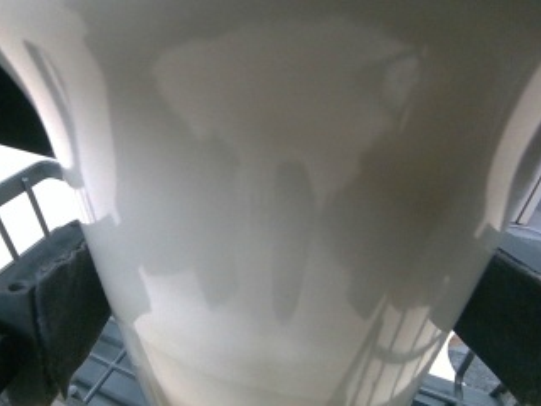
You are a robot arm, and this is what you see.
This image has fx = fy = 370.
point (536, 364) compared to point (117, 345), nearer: point (536, 364)
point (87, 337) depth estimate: 8 centimetres
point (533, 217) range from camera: 145 centimetres
